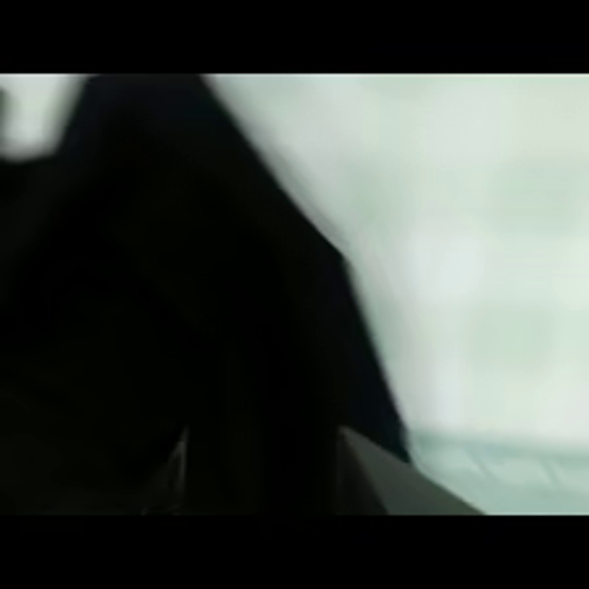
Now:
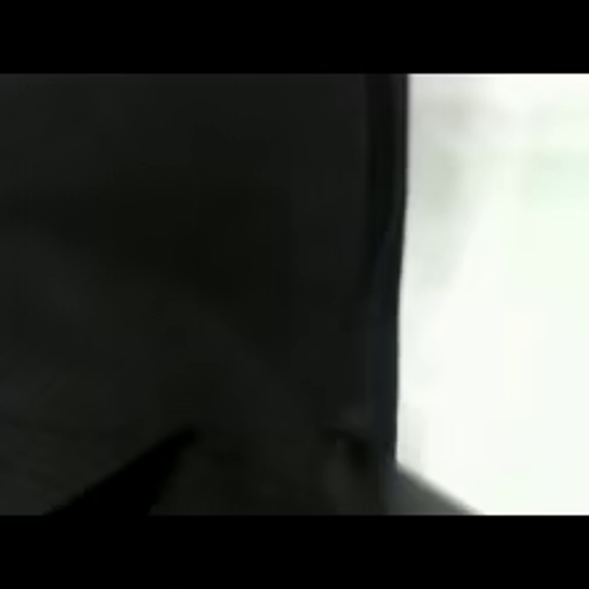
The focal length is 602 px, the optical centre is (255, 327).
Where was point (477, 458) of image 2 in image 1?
[481, 321]
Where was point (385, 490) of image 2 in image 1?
on the gripper
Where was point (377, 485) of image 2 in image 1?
on the gripper
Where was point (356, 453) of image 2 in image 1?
on the gripper
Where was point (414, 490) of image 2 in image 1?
on the gripper
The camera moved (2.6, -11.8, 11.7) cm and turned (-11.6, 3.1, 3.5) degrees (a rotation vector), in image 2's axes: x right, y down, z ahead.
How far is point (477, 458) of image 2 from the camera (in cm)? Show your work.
In image 1: (481, 321)
Lens distortion: small
Corrected for the turn = (481, 321) rotated by (11.6, -3.1, -3.5) degrees = (445, 185)
Parallax in y = 185 - 458 = -273 px
Pixels from centre = 185 - 327 = -142 px
Depth = (focal length · move down - pixels from centre · move ahead) / parallax = (602 · (-11.8) - (-142) · 11.7) / (-273) = (-7103.6 - (-1661.4)) / (-273) = -5442.2 / (-273) = 19.9 cm
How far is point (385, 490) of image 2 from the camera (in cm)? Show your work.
In image 1: it moves with the camera, so can't triangulate
Depth by eye ≈ 14.3 cm
